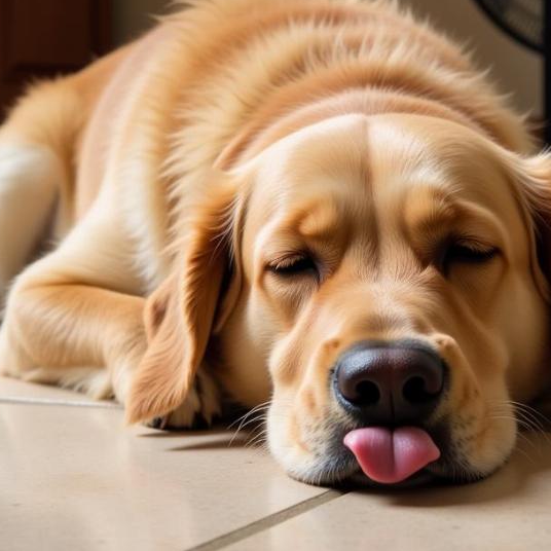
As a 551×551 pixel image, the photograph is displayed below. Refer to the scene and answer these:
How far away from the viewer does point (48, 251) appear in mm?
2613

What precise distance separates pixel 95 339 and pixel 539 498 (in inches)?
28.6

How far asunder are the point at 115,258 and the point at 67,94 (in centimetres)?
74

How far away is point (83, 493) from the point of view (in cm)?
130

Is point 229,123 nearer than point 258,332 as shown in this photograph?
No

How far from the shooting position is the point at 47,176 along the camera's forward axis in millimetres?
2565

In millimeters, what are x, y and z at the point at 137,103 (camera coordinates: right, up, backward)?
(-206, 257, -2121)

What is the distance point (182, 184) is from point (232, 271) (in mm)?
307

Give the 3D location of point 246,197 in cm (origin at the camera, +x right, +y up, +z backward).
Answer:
(-3, 9, -159)

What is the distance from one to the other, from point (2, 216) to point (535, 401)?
1220 millimetres

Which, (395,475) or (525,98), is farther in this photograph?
(525,98)

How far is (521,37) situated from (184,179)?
170cm

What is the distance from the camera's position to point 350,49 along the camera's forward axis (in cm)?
191

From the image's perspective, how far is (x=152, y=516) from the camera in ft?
3.96

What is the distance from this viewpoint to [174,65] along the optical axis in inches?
82.1

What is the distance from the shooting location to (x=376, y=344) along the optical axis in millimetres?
1249

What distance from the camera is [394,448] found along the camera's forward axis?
1242 mm

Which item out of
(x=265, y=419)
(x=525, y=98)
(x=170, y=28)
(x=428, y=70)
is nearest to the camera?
(x=265, y=419)

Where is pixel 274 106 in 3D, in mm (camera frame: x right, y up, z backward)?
(-1, 216, -1810)

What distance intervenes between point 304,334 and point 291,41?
654 mm

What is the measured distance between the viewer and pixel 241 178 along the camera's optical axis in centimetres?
162

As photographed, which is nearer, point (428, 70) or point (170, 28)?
point (428, 70)

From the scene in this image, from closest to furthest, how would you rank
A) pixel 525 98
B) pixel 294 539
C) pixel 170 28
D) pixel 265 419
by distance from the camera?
pixel 294 539
pixel 265 419
pixel 170 28
pixel 525 98
